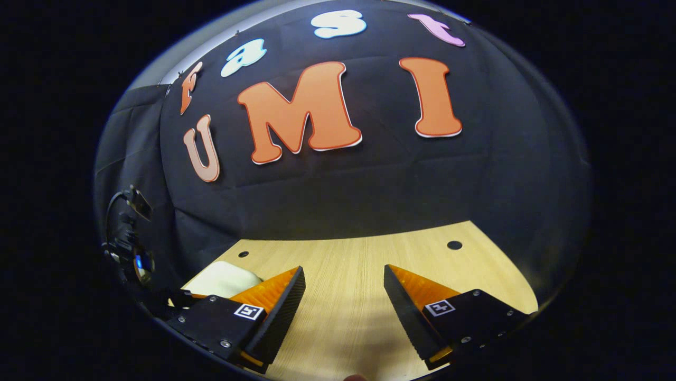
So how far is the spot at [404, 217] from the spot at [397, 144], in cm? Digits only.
27.9

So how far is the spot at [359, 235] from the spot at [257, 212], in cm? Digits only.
41.0

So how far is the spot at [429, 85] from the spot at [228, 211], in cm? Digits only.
91.3

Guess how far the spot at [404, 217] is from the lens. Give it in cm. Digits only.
55.3

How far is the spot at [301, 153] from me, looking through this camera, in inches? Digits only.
18.9

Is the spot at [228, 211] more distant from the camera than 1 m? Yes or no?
no

